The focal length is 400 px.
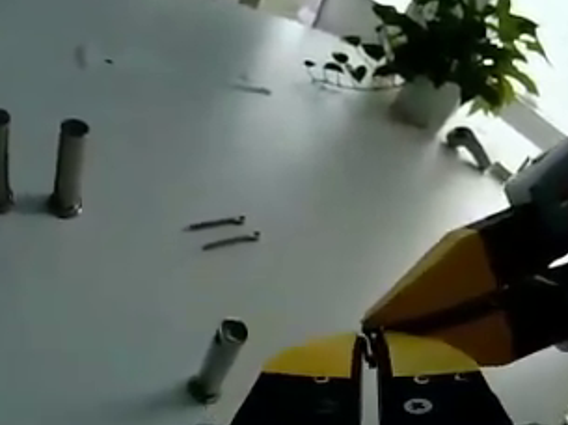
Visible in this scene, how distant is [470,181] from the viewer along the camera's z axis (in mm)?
678

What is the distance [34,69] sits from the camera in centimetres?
34.5

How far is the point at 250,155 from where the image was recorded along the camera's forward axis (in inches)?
16.33

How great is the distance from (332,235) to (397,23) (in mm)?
584

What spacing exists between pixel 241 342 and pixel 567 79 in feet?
8.316

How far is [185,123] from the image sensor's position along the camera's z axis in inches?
16.04

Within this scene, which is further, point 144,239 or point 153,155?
point 153,155

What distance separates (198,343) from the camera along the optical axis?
0.222 metres

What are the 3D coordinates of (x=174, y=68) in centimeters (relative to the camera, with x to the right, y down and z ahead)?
(-16.0, -19.3, 50.4)

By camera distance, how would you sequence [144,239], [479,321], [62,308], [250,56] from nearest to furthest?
1. [479,321]
2. [62,308]
3. [144,239]
4. [250,56]

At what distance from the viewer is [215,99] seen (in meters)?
0.484

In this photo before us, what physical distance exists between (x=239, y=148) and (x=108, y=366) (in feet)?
0.927

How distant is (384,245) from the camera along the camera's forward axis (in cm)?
39.1

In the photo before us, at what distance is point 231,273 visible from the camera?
28.0 cm

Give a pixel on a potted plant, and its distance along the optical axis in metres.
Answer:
(457, 49), 0.712 metres

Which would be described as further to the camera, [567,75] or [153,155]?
[567,75]

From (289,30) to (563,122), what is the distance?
1.871 meters

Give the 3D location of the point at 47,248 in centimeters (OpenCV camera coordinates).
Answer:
(-15.4, 2.8, 21.8)
